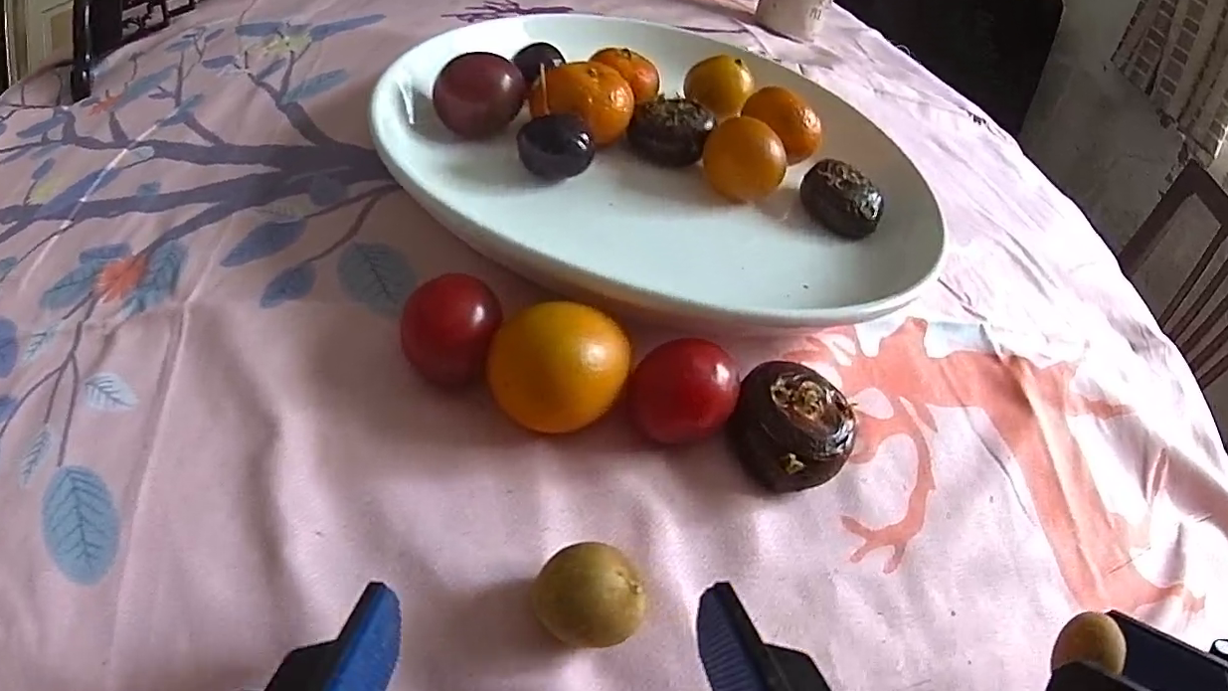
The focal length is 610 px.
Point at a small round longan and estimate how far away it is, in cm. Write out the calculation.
Location: (589, 607)
Opposite edges: (536, 618), (640, 576)
Span in pixels = sqrt((640 - 536)**2 + (618 - 576)**2) = 112 px
Physical span ~ 2.5 cm
Distance = focal length * physical span / span in pixels = 610 * 2.5 / 112 = 13.6 cm
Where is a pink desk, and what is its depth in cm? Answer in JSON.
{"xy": [49, 601], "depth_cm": 12.4}
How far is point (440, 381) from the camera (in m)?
0.17
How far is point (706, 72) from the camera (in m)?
0.26
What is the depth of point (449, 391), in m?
0.18
